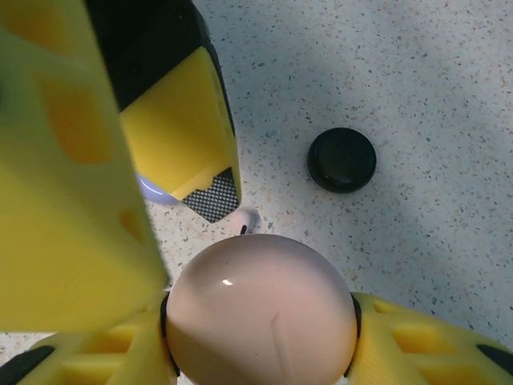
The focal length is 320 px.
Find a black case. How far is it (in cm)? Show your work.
Position in the image: (341, 159)
Endpoints: (307, 160), (376, 160)
Span in the image = 376 − 307 = 69 px
Physical span ≈ 4.8 cm
Distance = focal length × physical span ÷ span in the image = 320 × 4.8 ÷ 69 = 22.3 cm
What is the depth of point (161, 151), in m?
0.113
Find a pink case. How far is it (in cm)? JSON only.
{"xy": [260, 309], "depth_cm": 6.9}
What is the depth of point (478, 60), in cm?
26.8
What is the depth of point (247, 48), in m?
0.268
